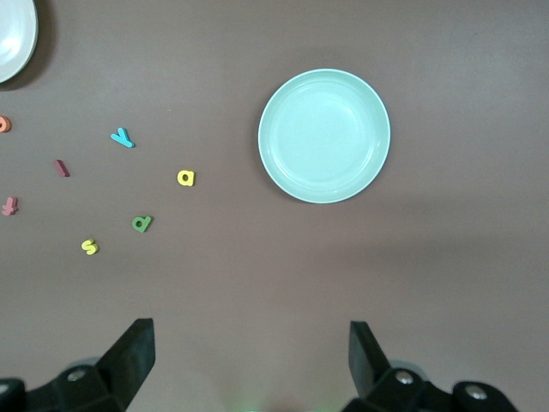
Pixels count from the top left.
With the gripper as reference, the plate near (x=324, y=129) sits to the right.
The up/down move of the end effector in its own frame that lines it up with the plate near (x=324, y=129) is 0.139 metres up.
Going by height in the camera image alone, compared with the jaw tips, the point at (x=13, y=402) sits lower.
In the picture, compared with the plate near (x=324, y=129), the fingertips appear lower.
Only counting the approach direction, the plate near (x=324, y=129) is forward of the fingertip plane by 0.370 metres.
